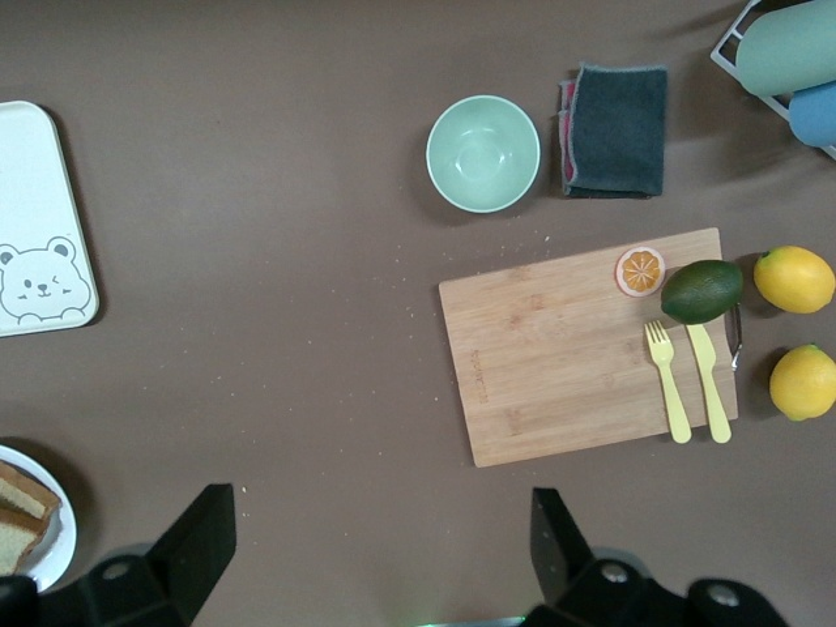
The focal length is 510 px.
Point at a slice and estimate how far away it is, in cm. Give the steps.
Pixel: (640, 268)
Opposite edges: (615, 271), (664, 271)
Span in pixels = 664 - 615 = 49 px
Real span ≈ 5.6 cm
Distance from the camera = focal length × real span / span in pixels = 510 × 5.6 / 49 = 58.3 cm
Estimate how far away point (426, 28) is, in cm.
56.3
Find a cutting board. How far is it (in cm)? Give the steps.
Pixel: (555, 371)
Opposite edges: (577, 255), (612, 441)
Span in pixels = √((612 - 577)² + (441 - 255)²) = 189 px
Real span ≈ 23.5 cm
Distance from the camera = focal length × real span / span in pixels = 510 × 23.5 / 189 = 63.4 cm
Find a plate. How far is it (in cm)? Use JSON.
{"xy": [47, 562], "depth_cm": 66.3}
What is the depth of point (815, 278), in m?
0.540
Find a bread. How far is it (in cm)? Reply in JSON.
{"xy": [21, 529], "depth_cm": 62.6}
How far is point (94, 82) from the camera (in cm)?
58.2
